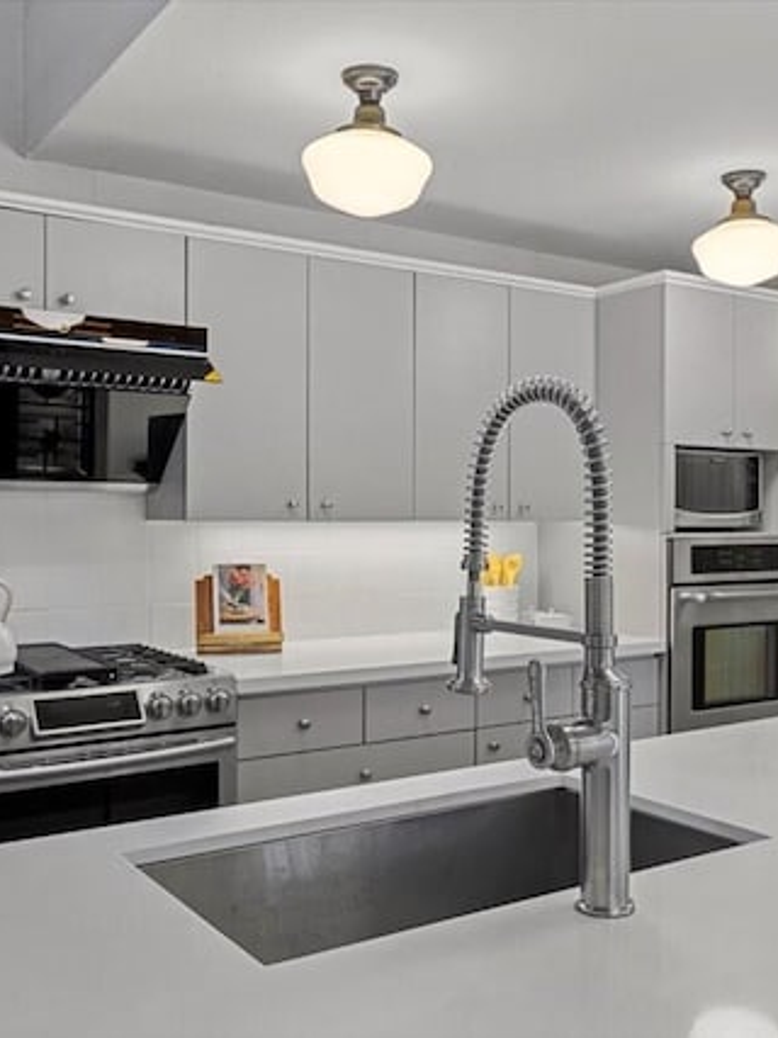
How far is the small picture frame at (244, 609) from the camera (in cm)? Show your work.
Edges: (238, 563), (238, 654)
Real span ≈ 28.2 cm
Apparent span = 654 - 563 = 91 px
Focal length ≈ 1140 px
Distance = focal length × real span / apparent span = 1140 × 28.2 / 91 = 353.3 cm
